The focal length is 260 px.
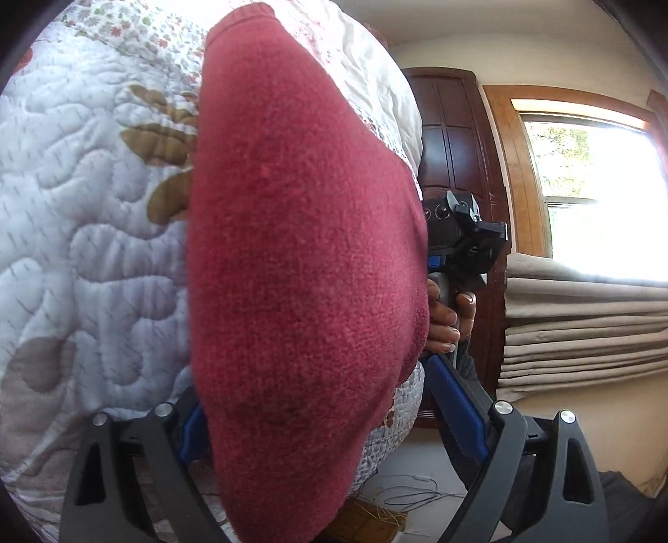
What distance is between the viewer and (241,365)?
0.07m

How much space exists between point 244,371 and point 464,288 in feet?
0.92

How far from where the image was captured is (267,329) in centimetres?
6.8

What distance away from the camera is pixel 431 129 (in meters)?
0.96

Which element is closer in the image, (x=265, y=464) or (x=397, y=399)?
(x=265, y=464)

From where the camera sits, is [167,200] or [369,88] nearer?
[167,200]

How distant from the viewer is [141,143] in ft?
0.24

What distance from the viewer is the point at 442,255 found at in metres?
0.28

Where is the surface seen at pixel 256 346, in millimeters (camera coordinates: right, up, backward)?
(-21, -17, -66)

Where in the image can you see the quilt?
(84,209)

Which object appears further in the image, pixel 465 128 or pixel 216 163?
pixel 465 128

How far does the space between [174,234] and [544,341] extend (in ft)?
3.54

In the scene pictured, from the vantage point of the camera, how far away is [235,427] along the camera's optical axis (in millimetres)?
65

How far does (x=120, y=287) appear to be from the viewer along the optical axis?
0.223 ft

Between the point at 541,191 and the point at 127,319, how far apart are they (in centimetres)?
134.0

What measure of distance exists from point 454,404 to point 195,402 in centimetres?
9.9

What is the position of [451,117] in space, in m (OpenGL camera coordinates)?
(0.557, 0.783, -0.933)

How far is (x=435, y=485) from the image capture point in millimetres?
919
